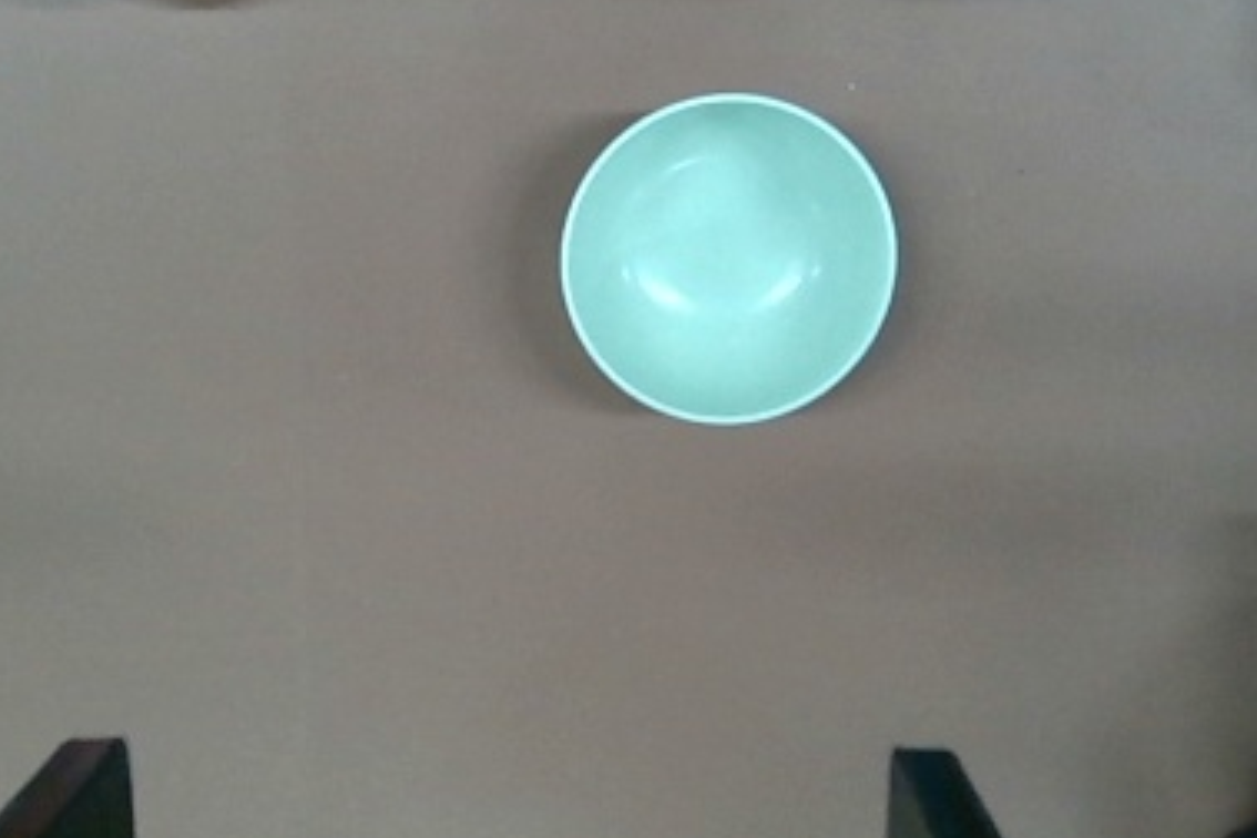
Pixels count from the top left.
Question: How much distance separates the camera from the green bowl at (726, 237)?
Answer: about 567 mm

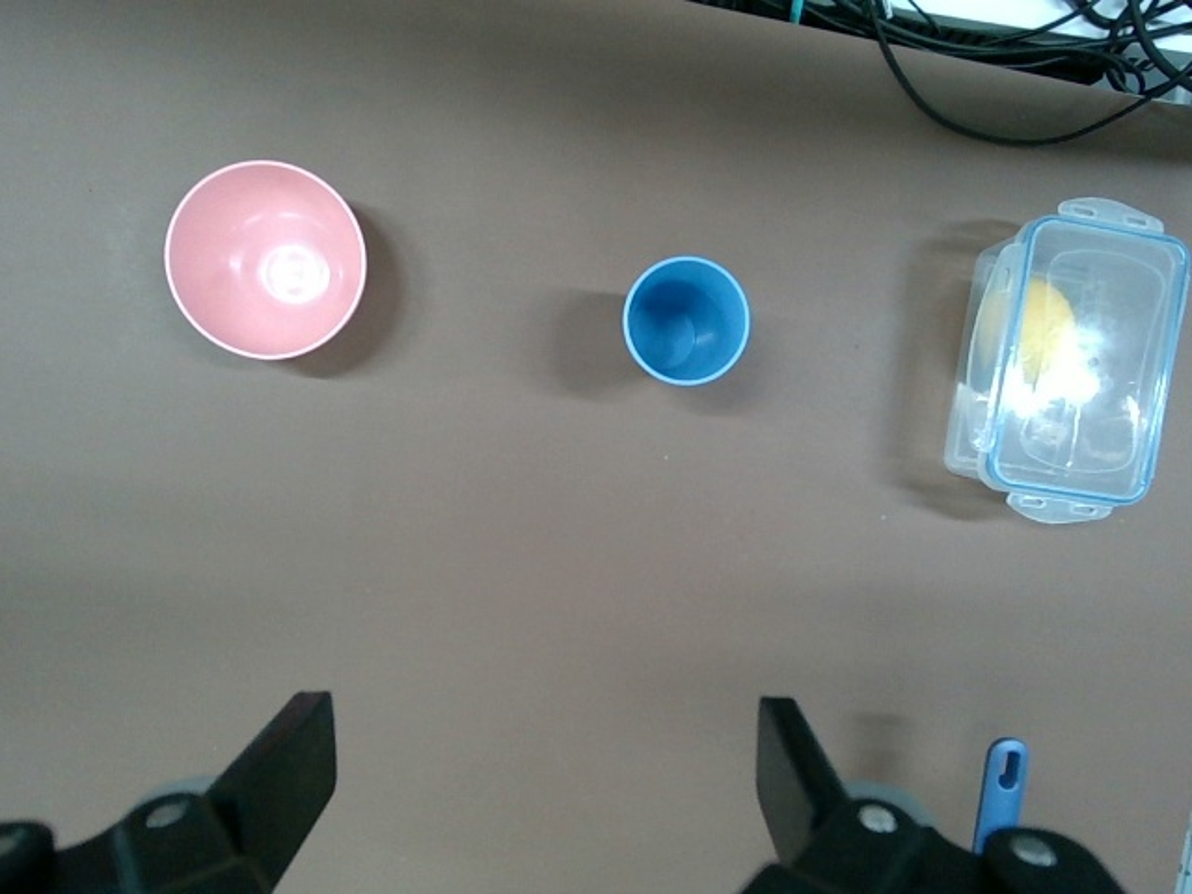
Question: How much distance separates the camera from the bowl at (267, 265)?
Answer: about 538 mm

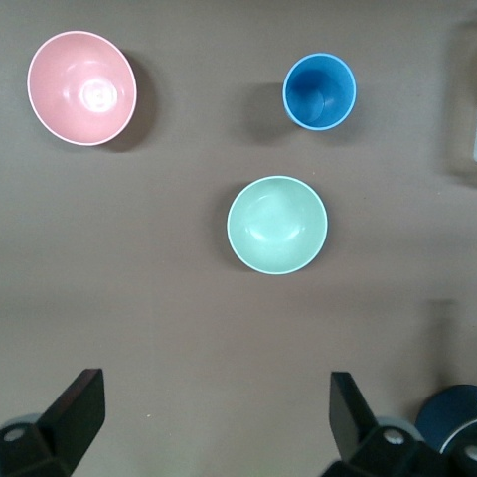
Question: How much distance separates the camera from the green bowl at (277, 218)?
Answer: about 567 mm

